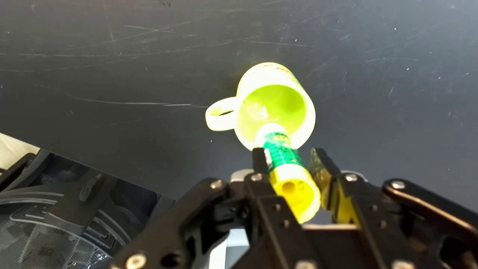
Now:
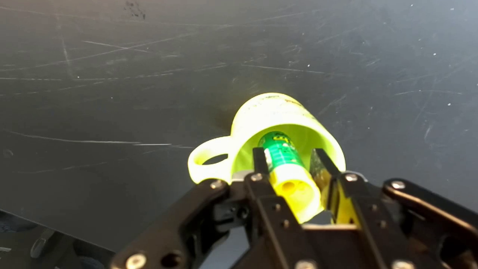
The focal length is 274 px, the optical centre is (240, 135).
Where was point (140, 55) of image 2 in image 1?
[166, 35]
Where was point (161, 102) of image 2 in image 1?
[183, 72]
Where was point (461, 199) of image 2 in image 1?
[419, 145]
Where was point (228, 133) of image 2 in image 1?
[234, 95]
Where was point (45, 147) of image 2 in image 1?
[97, 108]
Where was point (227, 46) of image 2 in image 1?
[233, 27]
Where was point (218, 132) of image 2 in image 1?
[227, 94]
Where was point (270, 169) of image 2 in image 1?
moved
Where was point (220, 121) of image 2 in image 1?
[228, 85]
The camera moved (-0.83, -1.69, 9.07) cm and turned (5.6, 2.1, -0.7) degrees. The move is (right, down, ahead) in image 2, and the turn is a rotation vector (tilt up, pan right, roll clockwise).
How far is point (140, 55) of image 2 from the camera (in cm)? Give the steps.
Match in image 1: (166, 35)
Lens distortion: small
Without the rotation = (166, 35) rotated by (-5.6, -2.1, 0.7) degrees = (159, 63)
Parallax in x = 159 - 140 = 19 px
Pixels from centre = 159 - 240 = -81 px
Depth = (focal length · move right - pixels from centre · move ahead) / parallax = (274 · (-0.83) - (-81) · 9.07) / 19 = (-227.42 - (-734.67)) / 19 = 507.25 / 19 = 26.7 cm
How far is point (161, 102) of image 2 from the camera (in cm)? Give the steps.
Match in image 1: (183, 72)
Lens distortion: small
Without the rotation = (183, 72) rotated by (-5.6, -2.1, 0.7) degrees = (174, 99)
Parallax in x = 174 - 161 = 13 px
Pixels from centre = 174 - 240 = -66 px
Depth = (focal length · move right - pixels from centre · move ahead) / parallax = (274 · (-0.83) - (-66) · 9.07) / 13 = (-227.42 - (-598.62)) / 13 = 371.2 / 13 = 28.6 cm
